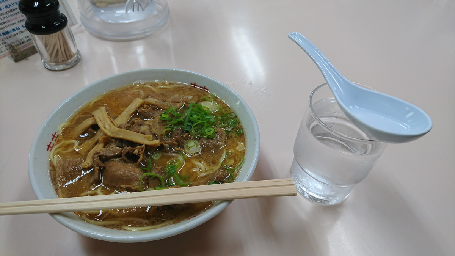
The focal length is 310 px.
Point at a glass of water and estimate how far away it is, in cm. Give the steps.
Location: (330, 151)
Opposite edges: (326, 84), (331, 204)
Apparent span = √((331 - 326)² + (204 - 84)²) = 120 px
Actual span ≈ 9.5 cm
Depth = focal length · actual span / apparent span = 310 · 9.5 / 120 = 24.5 cm
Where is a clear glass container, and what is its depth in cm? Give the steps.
Location: (57, 49)
Opposite edges: (30, 35), (79, 60)
Apparent span = √((79 - 30)² + (60 - 35)²) = 55 px
Actual span ≈ 6.9 cm
Depth = focal length · actual span / apparent span = 310 · 6.9 / 55 = 38.9 cm
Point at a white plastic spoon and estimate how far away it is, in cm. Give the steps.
Location: (370, 104)
Opposite edges: (289, 37), (419, 137)
Apparent span = √((419 - 289)² + (137 - 37)²) = 164 px
Actual span ≈ 11.8 cm
Depth = focal length · actual span / apparent span = 310 · 11.8 / 164 = 22.3 cm
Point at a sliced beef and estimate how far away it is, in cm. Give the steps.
Location: (122, 176)
Opposite edges: (102, 171), (146, 182)
Apparent span = √((146 - 102)² + (182 - 171)²) = 45 px
Actual span ≈ 3.8 cm
Depth = focal length · actual span / apparent span = 310 · 3.8 / 45 = 26.2 cm
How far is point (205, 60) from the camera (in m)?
0.429
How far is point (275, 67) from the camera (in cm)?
41.9
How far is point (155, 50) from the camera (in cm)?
44.5
